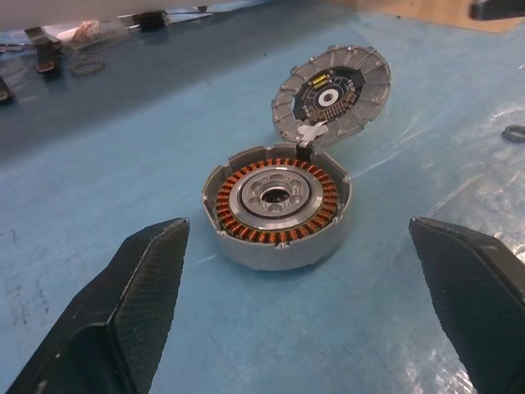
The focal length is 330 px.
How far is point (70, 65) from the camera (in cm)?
52.8
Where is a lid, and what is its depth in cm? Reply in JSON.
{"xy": [332, 94], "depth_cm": 24.9}
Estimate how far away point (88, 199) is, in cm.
27.3
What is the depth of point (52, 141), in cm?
35.0
